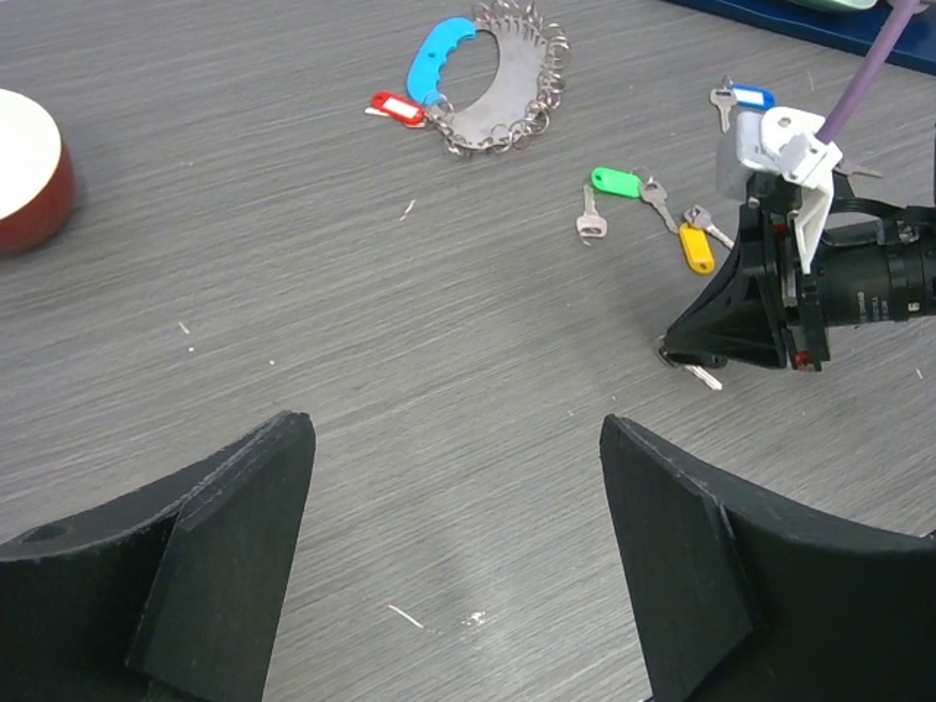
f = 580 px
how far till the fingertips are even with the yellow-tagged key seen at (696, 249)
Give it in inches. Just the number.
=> 10.9
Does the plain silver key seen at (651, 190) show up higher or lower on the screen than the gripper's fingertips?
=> higher
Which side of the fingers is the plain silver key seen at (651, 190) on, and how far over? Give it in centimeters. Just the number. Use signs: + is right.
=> 16.0
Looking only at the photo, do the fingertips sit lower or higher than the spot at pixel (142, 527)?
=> higher
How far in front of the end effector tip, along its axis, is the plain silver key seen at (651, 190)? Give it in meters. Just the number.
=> 0.331
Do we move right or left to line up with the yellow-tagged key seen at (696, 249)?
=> right
